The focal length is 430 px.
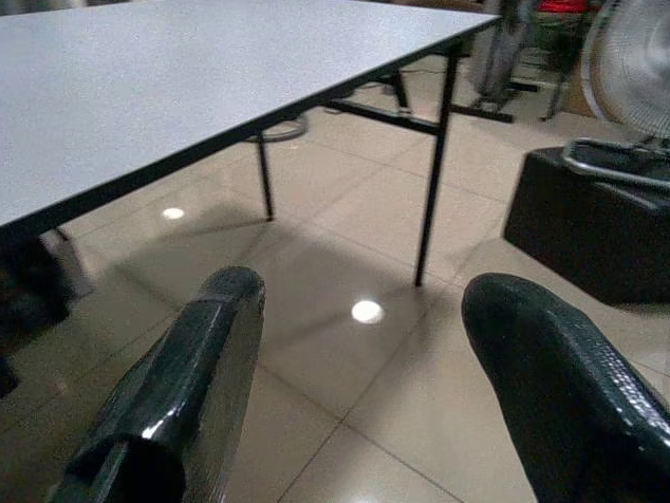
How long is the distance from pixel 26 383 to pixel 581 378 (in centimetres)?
117.4

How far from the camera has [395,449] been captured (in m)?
0.845

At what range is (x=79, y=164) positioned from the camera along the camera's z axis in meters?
0.328

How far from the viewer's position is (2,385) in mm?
922

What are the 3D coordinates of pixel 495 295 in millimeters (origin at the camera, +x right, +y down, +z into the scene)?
(34, 9, 90)

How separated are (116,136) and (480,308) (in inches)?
14.46

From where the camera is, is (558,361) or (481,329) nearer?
(558,361)

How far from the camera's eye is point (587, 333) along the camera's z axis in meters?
0.071

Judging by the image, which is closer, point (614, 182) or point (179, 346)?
point (179, 346)

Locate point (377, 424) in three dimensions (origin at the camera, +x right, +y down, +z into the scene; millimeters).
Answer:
(88, 355, 884)

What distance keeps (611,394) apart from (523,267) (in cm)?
133.5

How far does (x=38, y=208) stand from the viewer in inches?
11.01

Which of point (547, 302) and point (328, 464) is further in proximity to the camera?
point (328, 464)

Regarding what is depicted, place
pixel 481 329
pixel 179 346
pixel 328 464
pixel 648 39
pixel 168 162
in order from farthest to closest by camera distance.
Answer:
1. pixel 648 39
2. pixel 328 464
3. pixel 168 162
4. pixel 481 329
5. pixel 179 346

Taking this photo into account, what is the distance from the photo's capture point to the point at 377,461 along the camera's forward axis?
2.713ft

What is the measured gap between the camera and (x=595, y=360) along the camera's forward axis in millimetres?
65

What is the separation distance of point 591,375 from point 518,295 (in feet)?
0.075

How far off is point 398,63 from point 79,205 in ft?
1.527

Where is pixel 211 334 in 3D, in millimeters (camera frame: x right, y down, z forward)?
(-20, 13, 69)

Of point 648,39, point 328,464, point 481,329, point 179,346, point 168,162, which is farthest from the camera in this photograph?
point 648,39

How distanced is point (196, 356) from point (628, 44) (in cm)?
133.8

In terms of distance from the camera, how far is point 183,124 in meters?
0.393

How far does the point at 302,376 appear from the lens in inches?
38.03
